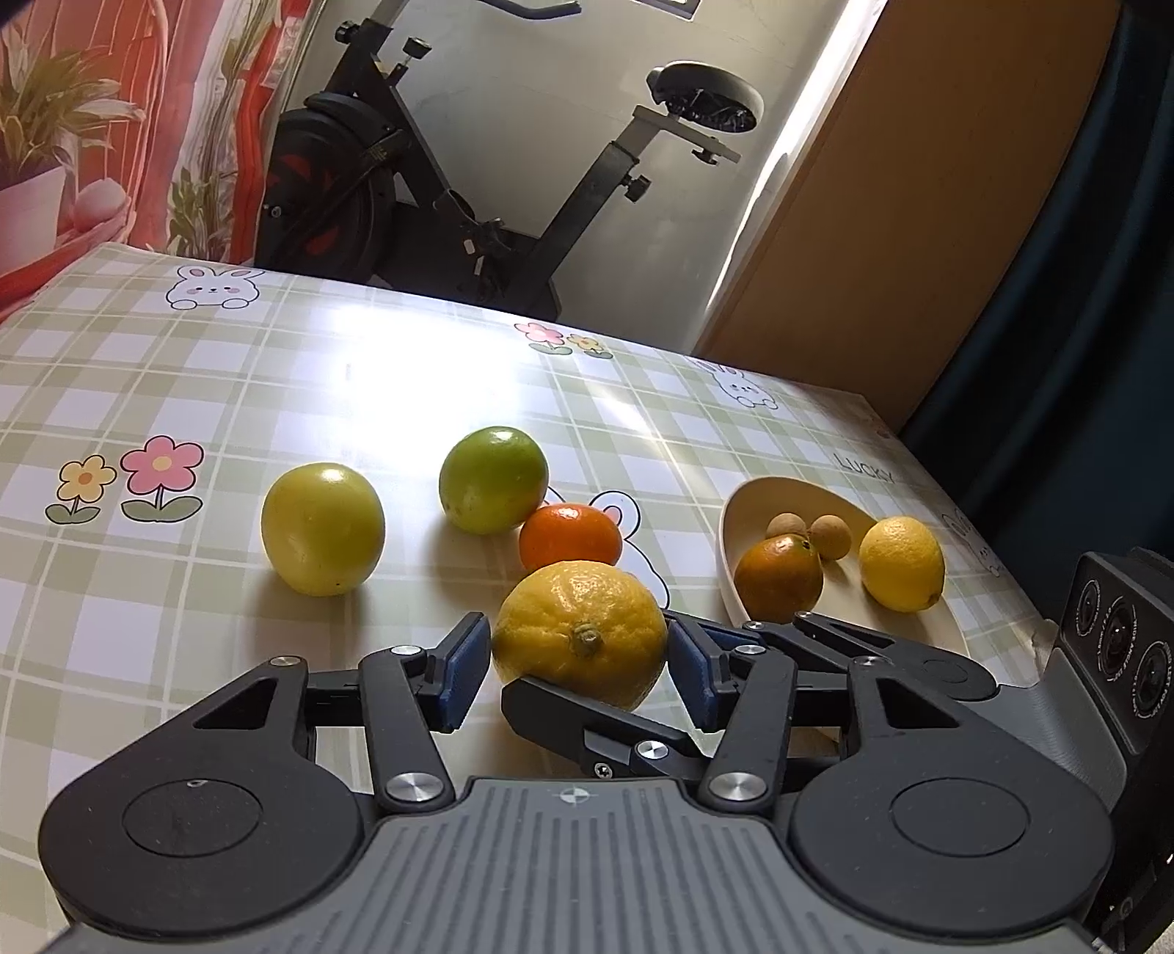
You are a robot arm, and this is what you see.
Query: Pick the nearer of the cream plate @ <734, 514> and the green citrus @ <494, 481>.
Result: Should be the green citrus.
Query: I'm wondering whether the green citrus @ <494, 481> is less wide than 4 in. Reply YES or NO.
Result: YES
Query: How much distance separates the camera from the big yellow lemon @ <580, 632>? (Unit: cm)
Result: The big yellow lemon @ <580, 632> sits about 13.9 cm away.
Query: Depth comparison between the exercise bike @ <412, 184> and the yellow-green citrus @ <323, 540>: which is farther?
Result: That's the exercise bike.
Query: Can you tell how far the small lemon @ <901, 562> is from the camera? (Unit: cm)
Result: It's about 28.8 cm away.
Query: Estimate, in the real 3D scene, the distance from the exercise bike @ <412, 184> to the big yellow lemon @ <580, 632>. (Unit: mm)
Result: About 1051 mm.
